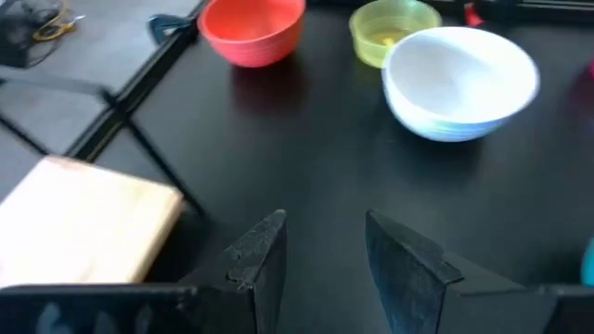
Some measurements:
<question>I need the approach-axis distance from the fingertips to the white bowl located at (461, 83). Use centimetres. Leave out the unit.</question>
<answer>29.0</answer>
<question>Up or down in my own frame, to aim at the white bowl?</question>
<answer>up</answer>
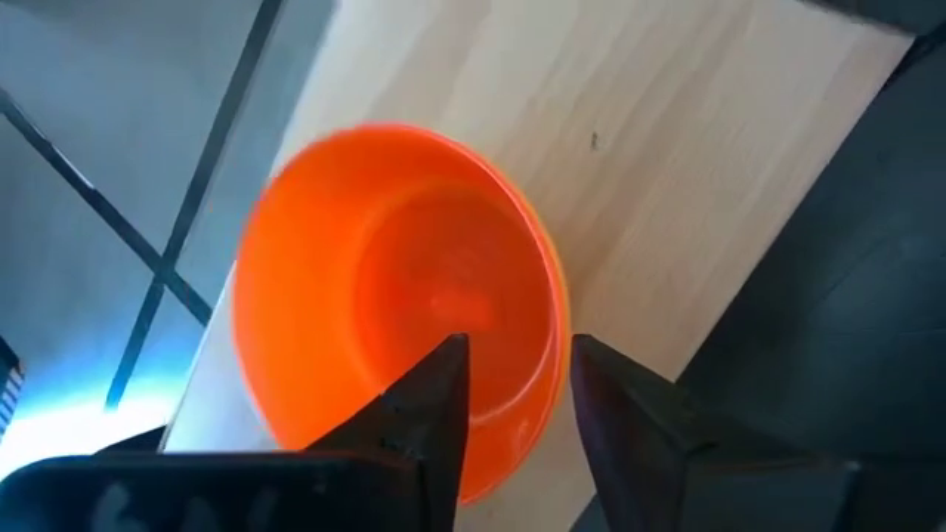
<question>I need the approach-axis distance from the fingertips to the orange bowl located at (393, 288). Use centimetres. Leave out the unit.</question>
<answer>6.1</answer>
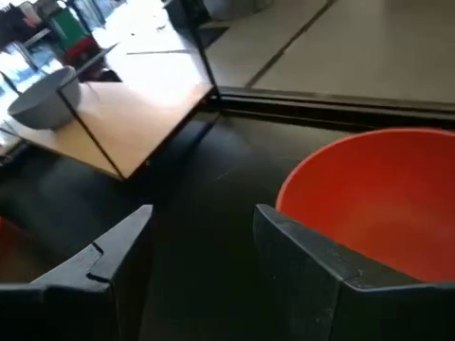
<question>I need the approach-axis distance from the fingertips to the red bowl located at (393, 208). Use centimetres. Leave out the unit.</question>
<answer>11.4</answer>
